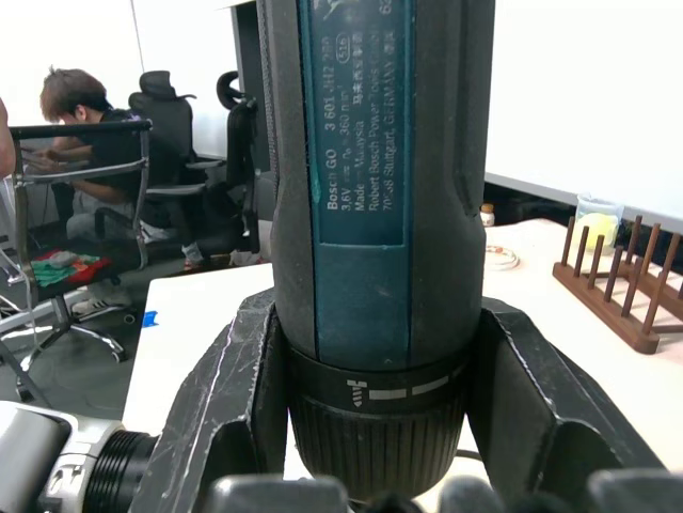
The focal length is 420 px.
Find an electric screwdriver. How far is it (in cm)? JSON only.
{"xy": [378, 84], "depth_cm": 5.7}
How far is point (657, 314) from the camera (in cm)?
51.5
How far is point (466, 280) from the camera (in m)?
0.07
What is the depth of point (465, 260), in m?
0.07
